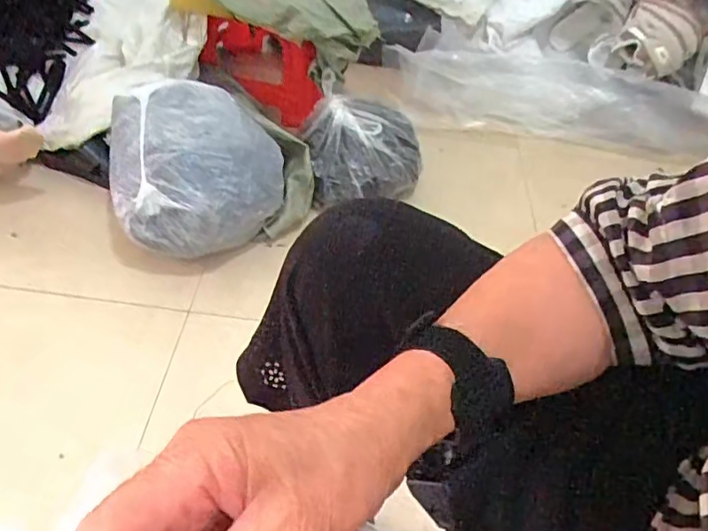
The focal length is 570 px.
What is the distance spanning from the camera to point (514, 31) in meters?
1.26

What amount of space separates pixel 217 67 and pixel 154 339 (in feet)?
2.21

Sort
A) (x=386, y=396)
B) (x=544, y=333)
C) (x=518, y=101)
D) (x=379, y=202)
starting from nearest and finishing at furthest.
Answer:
1. (x=386, y=396)
2. (x=544, y=333)
3. (x=379, y=202)
4. (x=518, y=101)

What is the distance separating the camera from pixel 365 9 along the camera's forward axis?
4.035ft

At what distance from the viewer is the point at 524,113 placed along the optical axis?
1.25 m

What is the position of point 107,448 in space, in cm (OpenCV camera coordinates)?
(-32.2, 24.0, 73.9)

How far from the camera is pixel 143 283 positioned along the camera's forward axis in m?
0.94

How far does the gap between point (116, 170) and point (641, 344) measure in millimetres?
872

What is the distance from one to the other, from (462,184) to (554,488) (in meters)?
0.84

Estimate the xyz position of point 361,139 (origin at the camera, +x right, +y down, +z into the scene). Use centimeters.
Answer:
(1.4, -23.6, 106.3)

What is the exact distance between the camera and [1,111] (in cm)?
115.0

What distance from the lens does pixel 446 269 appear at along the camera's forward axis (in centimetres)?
41.5

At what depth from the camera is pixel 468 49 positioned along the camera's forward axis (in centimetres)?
124.2

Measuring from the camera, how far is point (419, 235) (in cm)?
40.0

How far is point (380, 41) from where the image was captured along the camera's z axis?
3.952ft

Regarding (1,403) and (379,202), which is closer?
(379,202)

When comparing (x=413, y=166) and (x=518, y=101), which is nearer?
(x=413, y=166)

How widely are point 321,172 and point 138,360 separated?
46.7 cm

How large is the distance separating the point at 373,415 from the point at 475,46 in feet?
3.93

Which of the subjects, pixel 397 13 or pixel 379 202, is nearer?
pixel 379 202

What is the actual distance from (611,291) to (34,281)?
0.89 m

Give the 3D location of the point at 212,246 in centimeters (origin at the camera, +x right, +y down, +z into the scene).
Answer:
(-23.2, -3.1, 92.7)

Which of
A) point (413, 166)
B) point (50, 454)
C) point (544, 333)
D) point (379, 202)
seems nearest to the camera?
point (544, 333)
